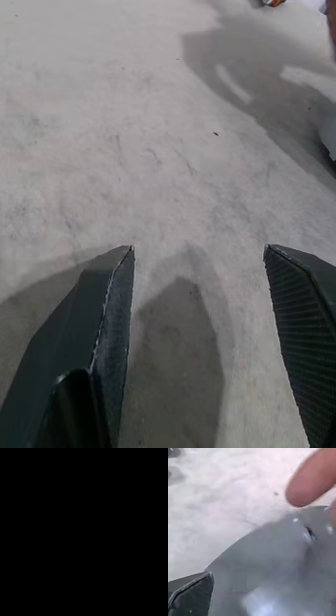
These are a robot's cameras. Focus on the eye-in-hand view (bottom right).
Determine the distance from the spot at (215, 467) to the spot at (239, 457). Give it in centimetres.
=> Around 2.3 centimetres, point to point.
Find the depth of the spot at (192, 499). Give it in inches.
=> That's 10.0 inches.
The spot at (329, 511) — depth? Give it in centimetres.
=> The spot at (329, 511) sits about 13.2 centimetres away.
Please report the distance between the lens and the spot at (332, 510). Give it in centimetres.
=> Depth: 12.9 centimetres.
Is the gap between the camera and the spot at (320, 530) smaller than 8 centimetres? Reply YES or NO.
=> NO
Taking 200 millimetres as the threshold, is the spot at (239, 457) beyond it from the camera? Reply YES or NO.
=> YES
